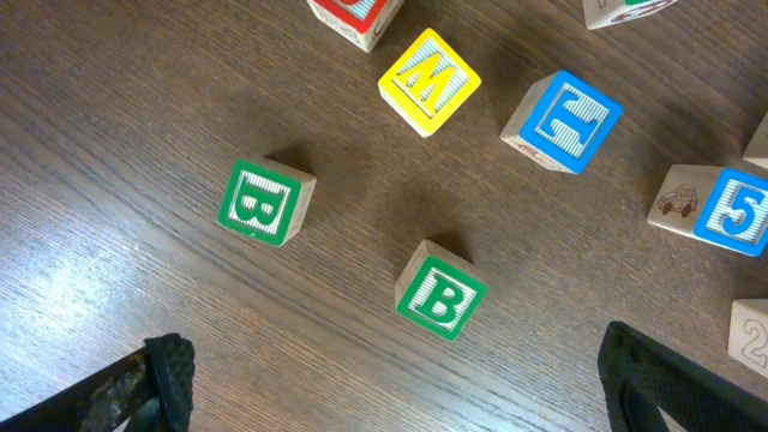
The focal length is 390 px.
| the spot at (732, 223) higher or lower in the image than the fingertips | higher |
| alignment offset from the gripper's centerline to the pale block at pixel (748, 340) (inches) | right 6.9 and down 2.5 |
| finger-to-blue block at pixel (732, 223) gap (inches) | 6.2 |
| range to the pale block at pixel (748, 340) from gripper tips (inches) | 7.9 |
